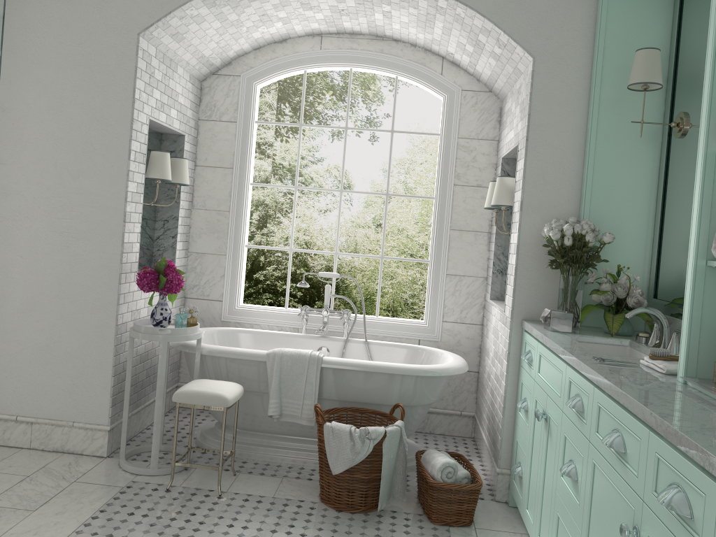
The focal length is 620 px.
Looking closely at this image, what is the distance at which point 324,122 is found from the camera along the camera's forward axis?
1024cm

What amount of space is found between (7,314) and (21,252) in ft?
1.37

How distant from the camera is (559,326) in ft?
11.1

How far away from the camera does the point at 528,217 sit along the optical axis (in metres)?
3.81

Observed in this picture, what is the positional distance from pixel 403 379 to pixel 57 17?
10.7 ft

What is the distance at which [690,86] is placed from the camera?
3.39m

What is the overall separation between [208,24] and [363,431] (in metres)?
2.95

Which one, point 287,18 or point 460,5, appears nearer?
point 460,5

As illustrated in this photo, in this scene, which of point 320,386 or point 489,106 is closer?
point 320,386

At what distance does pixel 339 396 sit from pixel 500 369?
107cm

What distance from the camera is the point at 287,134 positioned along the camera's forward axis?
10.3 metres

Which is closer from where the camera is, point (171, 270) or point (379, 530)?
point (379, 530)

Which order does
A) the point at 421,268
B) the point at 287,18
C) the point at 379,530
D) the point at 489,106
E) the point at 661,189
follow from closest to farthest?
the point at 379,530
the point at 661,189
the point at 287,18
the point at 489,106
the point at 421,268

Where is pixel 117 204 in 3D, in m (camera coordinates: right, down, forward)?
(-1.56, -0.25, 4.01)

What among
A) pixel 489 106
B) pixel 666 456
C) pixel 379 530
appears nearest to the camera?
pixel 666 456

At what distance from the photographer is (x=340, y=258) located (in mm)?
10242

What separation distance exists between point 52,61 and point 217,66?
139 centimetres

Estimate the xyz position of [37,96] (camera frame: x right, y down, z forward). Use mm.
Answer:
(-2089, -953, 4038)

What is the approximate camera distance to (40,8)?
159 inches

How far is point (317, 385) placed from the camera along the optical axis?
3.98 metres

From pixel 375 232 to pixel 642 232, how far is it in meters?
6.65

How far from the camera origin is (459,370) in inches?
163

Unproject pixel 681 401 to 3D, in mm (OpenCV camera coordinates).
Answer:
(1029, 505, 1972)
